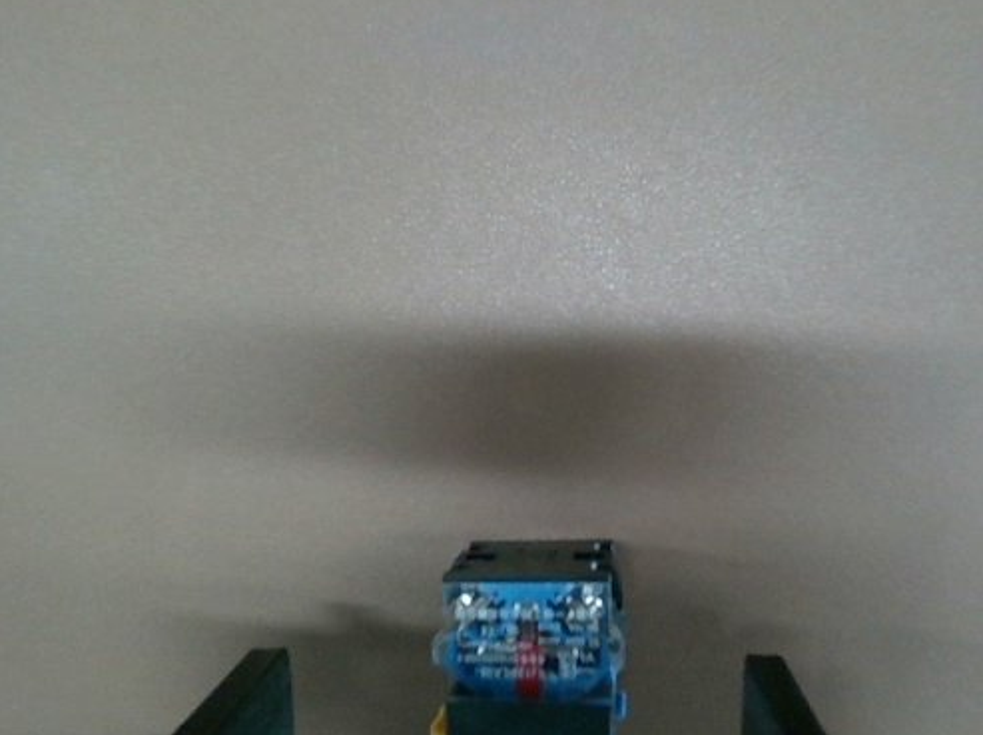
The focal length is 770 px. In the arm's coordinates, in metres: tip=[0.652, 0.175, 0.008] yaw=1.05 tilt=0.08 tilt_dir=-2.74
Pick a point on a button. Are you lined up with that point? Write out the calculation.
Button: pixel (527, 660)
Going straight down, the gripper lands at: (524, 674)
Gap right in the picture ≈ 0.003 m
Gap up in the picture ≈ 0.010 m
Picture right, in the arm's axes = (cos(yaw), sin(yaw)) = (cos(1.05), sin(1.05)) = (0.498, 0.867)
Picture up, in the arm's axes = (-sin(yaw), cos(yaw)) = (-0.867, 0.498)
Move = gap right × picture right + gap up × picture up = 0.003 × (0.498, 0.867) + 0.010 × (-0.867, 0.498) = (-0.007, 0.008) m
New position = tip + move = (0.652, 0.175) + (-0.007, 0.008) = (0.645, 0.183) m
Length of the move = √((-0.007)² + 0.008²) = 0.011 m
Lined up (within 0.02 m)? 0.011 < 0.02, so yes
